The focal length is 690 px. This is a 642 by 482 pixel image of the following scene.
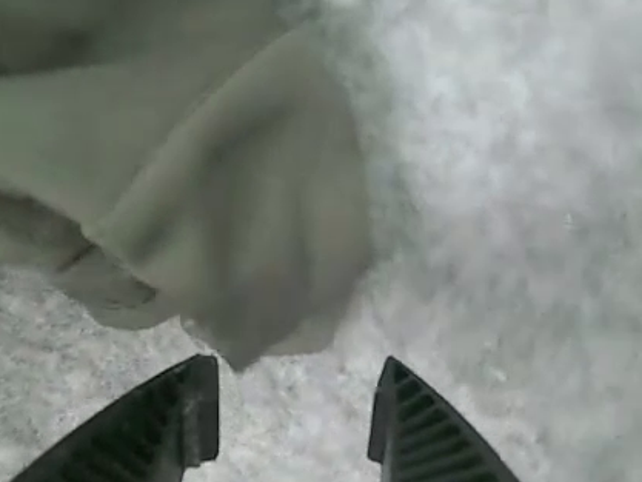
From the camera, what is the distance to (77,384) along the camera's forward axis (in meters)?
0.185

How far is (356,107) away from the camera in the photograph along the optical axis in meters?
0.168

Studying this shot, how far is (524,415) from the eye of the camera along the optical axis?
200 millimetres

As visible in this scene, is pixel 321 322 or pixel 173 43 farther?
pixel 321 322

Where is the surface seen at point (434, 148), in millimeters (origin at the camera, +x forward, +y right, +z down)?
(173, 28, -22)

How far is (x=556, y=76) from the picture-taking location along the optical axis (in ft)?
0.556

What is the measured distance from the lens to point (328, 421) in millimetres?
196

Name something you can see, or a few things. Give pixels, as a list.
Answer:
- shirt [70,156]

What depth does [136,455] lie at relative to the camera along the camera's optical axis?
0.332 feet

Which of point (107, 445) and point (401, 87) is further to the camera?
point (401, 87)

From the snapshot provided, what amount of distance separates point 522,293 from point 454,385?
0.104 ft

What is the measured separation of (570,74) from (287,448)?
123 millimetres

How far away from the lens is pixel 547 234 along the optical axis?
0.599 ft

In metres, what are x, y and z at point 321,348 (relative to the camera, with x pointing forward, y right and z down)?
(0.187, 0.000, 0.029)

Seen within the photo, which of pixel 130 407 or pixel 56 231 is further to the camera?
pixel 56 231

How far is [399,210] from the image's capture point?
17.7 cm

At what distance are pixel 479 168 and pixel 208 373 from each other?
87mm
